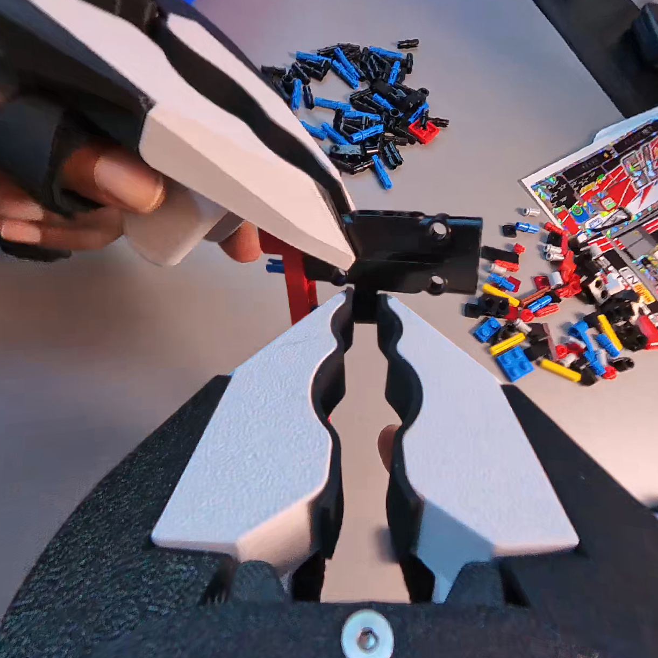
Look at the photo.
Could you estimate how far pixel (111, 64) is from the camera? Give it in inches. Answer: approx. 4.4 inches
Where along the depth axis is pixel (145, 357), counting from the camera? Give it in inches. Answer: approx. 8.4 inches
Which is at less depth: pixel (406, 148) or pixel (141, 98)? Answer: pixel (141, 98)
Now determine: pixel (422, 199) or pixel (194, 338), which is farther from the camera? Answer: pixel (422, 199)
Pixel (609, 291) — depth? Give it in inches. Answer: approx. 9.8 inches
